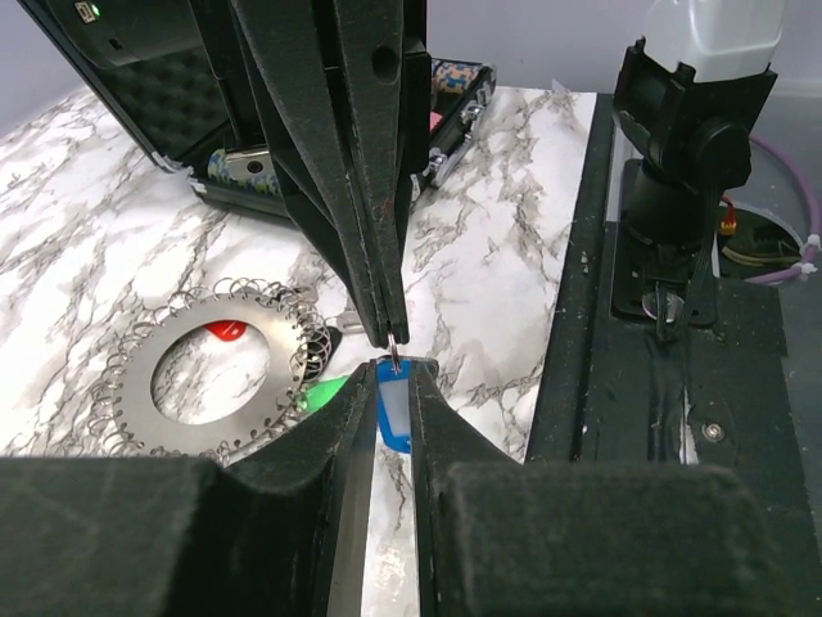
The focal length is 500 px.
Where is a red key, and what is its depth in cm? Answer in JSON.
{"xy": [226, 330], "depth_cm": 38.5}
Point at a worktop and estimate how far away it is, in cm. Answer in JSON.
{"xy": [475, 257], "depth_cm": 42.0}
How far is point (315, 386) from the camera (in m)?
0.34
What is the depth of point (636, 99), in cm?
33.2
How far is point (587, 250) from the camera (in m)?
0.42
